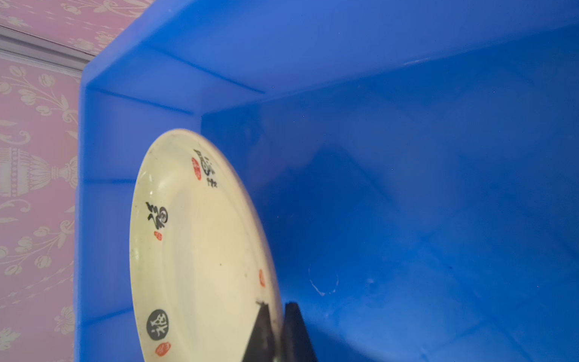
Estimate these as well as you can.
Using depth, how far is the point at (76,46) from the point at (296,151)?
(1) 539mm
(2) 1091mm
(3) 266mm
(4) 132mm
1
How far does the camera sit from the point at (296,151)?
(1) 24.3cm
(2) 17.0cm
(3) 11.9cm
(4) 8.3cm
2
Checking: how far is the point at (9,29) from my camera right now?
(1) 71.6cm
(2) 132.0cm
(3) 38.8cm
3
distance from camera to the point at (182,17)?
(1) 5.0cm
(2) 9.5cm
2
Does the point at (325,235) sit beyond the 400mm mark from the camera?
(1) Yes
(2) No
2
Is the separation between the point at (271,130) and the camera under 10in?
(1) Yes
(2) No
1
